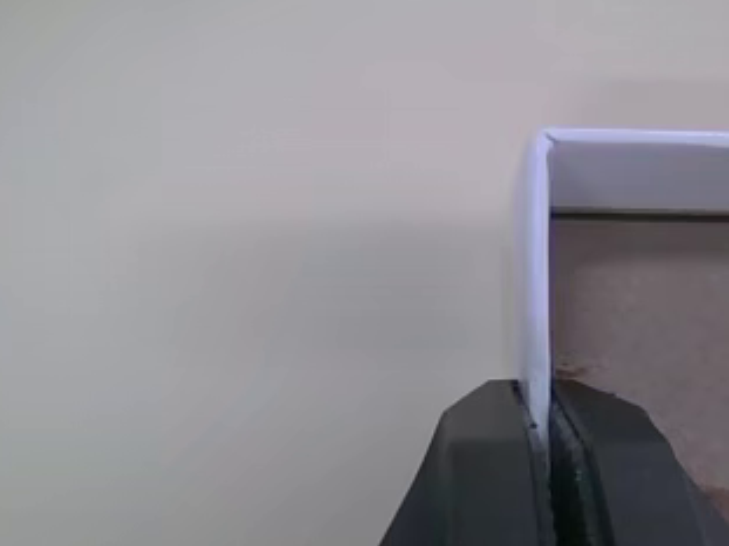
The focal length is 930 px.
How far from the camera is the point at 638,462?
0.233ft

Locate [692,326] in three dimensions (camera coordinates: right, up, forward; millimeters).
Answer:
(37, -6, 103)

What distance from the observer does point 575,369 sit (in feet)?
0.335

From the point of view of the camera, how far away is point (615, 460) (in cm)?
7.1

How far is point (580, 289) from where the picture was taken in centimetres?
10.5

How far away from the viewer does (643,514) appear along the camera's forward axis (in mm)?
65

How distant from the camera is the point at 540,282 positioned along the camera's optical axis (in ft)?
0.298

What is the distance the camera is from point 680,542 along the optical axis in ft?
0.208

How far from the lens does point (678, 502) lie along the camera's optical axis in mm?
67

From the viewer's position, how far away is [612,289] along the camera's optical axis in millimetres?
105
